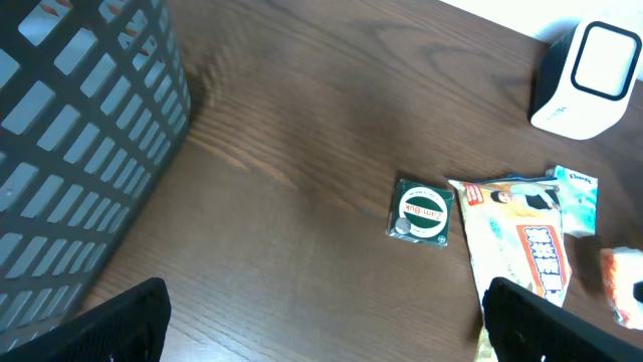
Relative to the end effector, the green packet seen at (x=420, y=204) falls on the right.
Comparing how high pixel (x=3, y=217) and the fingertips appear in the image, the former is higher.
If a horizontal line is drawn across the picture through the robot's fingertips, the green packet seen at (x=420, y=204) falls above it.
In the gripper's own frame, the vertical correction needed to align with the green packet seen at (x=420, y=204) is 0.108 m down.
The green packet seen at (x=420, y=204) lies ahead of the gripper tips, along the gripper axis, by 0.241 m.
